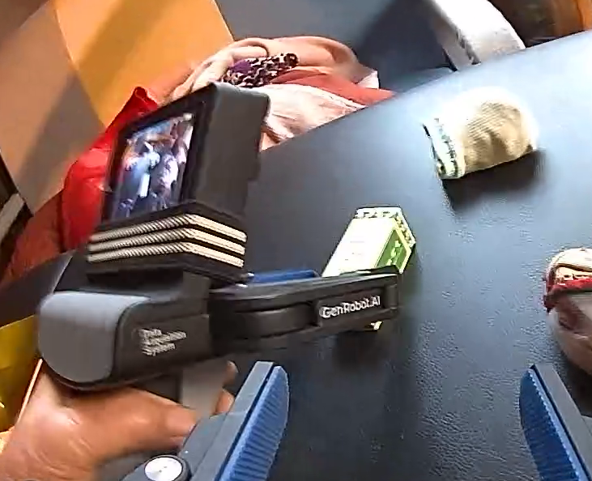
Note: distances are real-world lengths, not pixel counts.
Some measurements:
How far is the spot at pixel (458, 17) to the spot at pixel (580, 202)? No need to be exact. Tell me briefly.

Just about 16 inches.

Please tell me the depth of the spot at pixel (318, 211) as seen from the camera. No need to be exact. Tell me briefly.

Estimated at 16 inches.

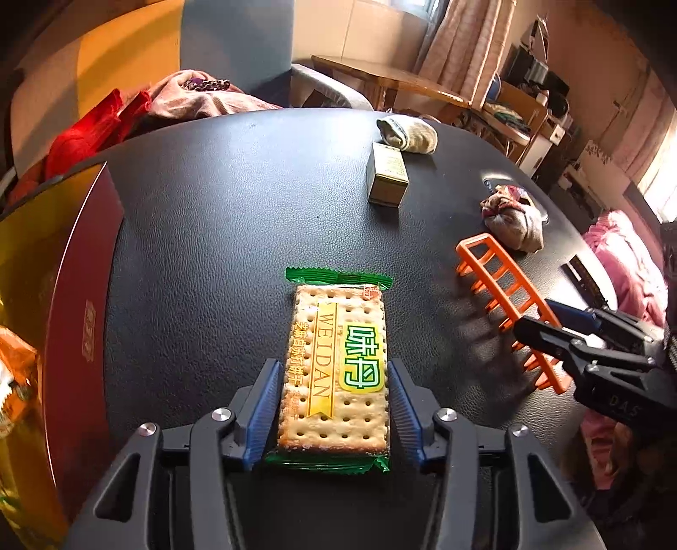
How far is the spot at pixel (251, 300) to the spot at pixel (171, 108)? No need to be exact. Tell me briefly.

Just about 19 inches.

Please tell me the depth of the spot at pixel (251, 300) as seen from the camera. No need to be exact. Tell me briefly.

Estimated at 6 inches.

